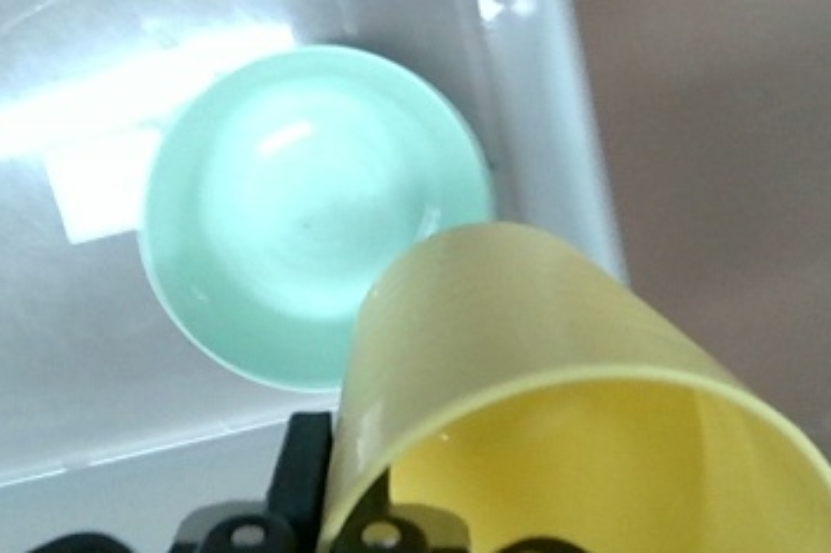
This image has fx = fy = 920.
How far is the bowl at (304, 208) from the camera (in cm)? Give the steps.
Physical size ≈ 13.3 cm
Opposite edges: (184, 330), (418, 75)
Size in the image = sqrt((418 - 184)^2 + (330 - 75)^2) = 346 px
Depth = focal length * physical size / size in the image = 920 * 13.3 / 346 = 35.4 cm
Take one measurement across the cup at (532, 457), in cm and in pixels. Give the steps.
Physical size ≈ 7.1 cm
Opposite edges: (333, 462), (818, 451)
Size in the image = sqrt((818 - 333)^2 + (462 - 451)^2) = 485 px
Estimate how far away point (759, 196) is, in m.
0.356
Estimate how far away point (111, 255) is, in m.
0.351
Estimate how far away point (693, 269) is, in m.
0.359
